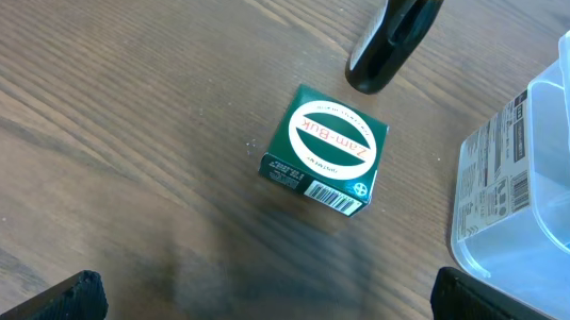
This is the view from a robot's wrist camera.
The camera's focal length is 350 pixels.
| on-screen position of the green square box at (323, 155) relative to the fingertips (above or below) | Above. |
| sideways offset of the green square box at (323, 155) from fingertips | 3.7 centimeters to the right. |
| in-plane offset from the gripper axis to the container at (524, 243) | 12.8 centimeters to the right / 3.4 centimeters down. |
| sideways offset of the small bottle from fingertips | 8.8 centimeters to the right. |
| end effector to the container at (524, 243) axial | 6.1 centimeters. |
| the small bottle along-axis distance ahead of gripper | 16.5 centimeters. |
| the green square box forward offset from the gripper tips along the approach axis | 11.2 centimeters. |
